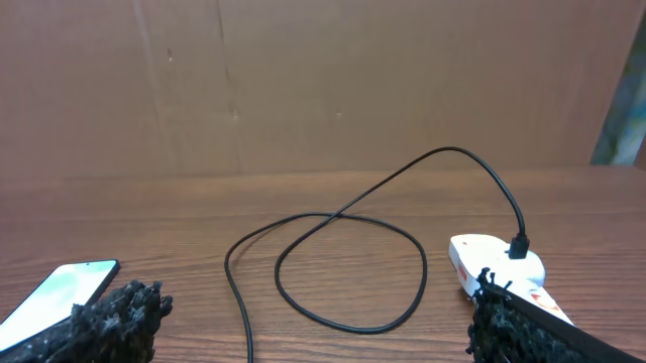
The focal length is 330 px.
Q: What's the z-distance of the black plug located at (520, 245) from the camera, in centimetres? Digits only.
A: 29.1
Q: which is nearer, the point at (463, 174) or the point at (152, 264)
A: point at (152, 264)
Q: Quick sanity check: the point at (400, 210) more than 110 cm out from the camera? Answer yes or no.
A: No.
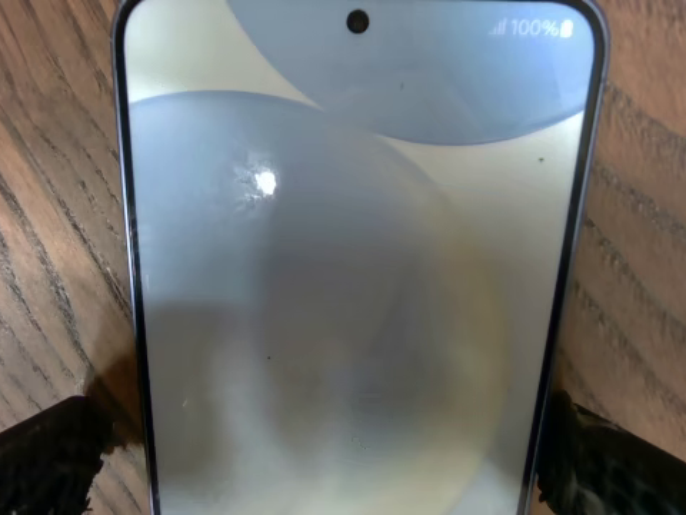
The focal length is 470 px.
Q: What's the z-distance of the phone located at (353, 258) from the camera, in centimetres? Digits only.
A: 8.5
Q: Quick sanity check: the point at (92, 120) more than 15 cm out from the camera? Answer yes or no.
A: No.
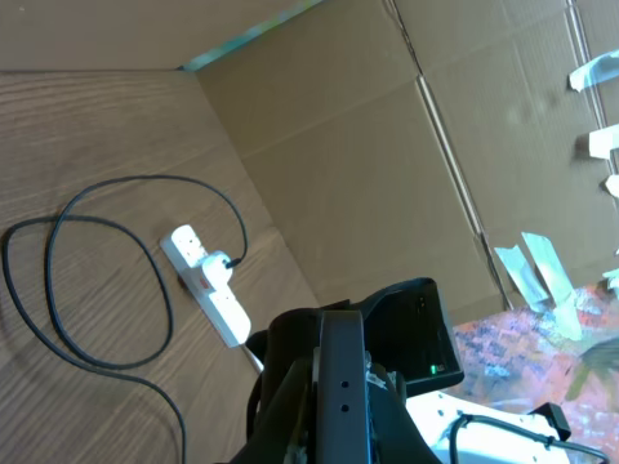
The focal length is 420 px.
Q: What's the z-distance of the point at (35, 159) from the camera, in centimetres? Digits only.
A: 49.6
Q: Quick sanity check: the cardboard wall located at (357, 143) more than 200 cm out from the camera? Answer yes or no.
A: No.
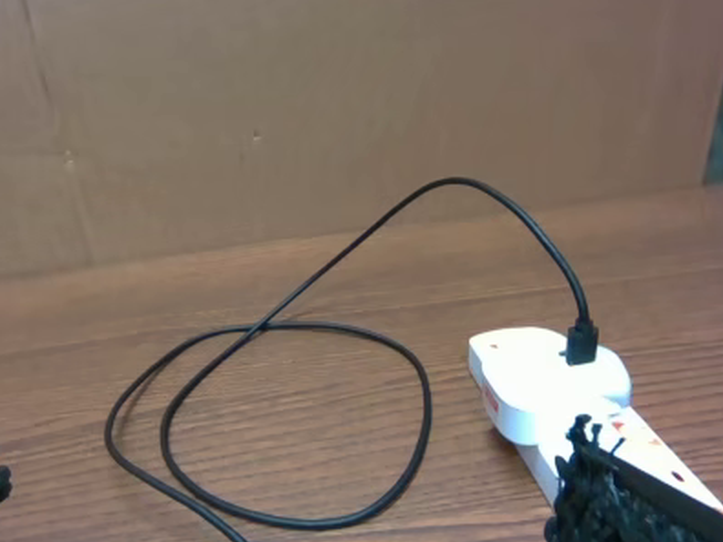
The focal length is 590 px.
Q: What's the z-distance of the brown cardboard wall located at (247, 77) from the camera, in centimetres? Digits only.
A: 55.9
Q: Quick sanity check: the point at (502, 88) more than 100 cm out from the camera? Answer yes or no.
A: No.
